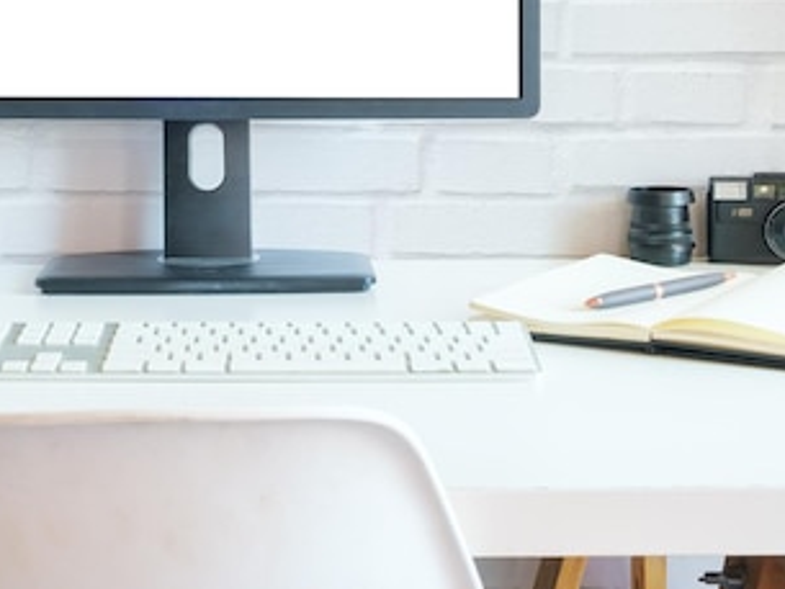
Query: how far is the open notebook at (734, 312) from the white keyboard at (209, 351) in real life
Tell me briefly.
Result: About 0.35 meters apart.
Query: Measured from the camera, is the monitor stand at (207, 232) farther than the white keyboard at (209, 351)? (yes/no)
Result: Yes.
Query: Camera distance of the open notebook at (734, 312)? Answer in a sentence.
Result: It's 1.51 meters away.
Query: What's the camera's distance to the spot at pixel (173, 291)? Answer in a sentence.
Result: The depth is 1.68 meters.
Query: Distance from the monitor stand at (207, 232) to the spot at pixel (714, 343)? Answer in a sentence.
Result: That's roughly 0.41 meters.
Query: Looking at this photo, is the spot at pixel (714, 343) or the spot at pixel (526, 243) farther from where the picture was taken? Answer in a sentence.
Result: I'd go with the spot at pixel (526, 243).
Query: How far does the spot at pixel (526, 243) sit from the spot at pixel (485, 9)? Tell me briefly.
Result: roughly 0.24 meters
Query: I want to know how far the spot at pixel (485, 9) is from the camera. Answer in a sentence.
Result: It's about 1.70 meters away.
